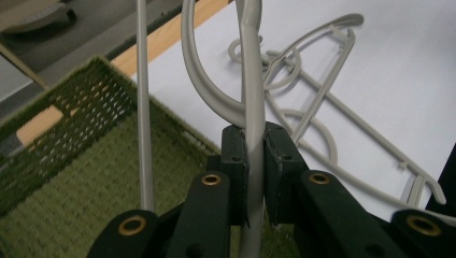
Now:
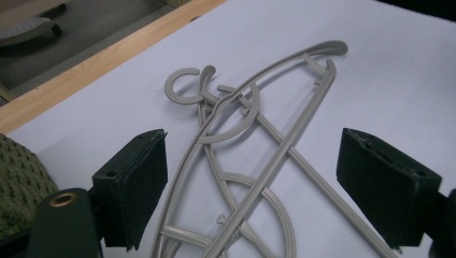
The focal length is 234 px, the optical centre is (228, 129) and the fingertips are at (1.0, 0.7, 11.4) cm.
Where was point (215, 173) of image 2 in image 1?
[275, 110]
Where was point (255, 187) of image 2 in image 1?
[305, 117]
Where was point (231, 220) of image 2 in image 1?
[292, 137]
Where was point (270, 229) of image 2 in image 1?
[318, 142]
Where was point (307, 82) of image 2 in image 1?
[332, 46]
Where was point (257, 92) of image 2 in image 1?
[298, 55]
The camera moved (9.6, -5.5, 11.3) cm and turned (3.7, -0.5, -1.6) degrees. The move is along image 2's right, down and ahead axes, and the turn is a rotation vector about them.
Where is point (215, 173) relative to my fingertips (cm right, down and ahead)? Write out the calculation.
Match in image 1: (275, 110)
Lens distortion: small
Corrected for the turn = (275, 110) rotated by (-3.7, 0.5, 1.6) degrees = (277, 126)
Disparity in x = 277 - 215 = 62 px
Pixels from centre = 277 - 228 = 49 px
Depth = (focal length * move right - pixels from centre * move ahead) / disparity = (234 * 9.6 - 49 * 11.3) / 62 = (2246.4 - 553.7) / 62 = 1692.7 / 62 = 27.3 cm
Right of the camera = (x - centre x) * depth / focal length = (215 - 228) * 27.3 / 234 = -1.5 cm
Down from the camera = (y - centre y) * depth / focal length = (173 - 129) * 27.3 / 234 = 5.1 cm
Offset = (right, down, depth) - fingertips = (-1.5, 5.1, 27.3) - (1.0, 0.7, 11.4) = (-2.5, 4.4, 15.9) cm
Between the fingers? no
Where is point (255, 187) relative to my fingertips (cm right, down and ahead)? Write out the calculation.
Match in image 1: (305, 117)
Lens distortion: small
Corrected for the turn = (305, 117) rotated by (-3.7, 0.5, 1.6) degrees = (307, 134)
Disparity in y = 134 - 187 = -53 px
Pixels from centre = 134 - 129 = 5 px
Depth = (focal length * move down - pixels from centre * move ahead) / disparity = (234 * (-5.5) - 5 * 11.3) / (-53) = (-1287 - 56.5) / (-53) = -1343.5 / (-53) = 25.3 cm
Right of the camera = (x - centre x) * depth / focal length = (255 - 228) * 25.3 / 234 = 2.9 cm
Down from the camera = (y - centre y) * depth / focal length = (187 - 129) * 25.3 / 234 = 6.3 cm
Offset = (right, down, depth) - fingertips = (2.9, 6.3, 25.3) - (1.0, 0.7, 11.4) = (1.9, 5.6, 13.9) cm
Between the fingers? no
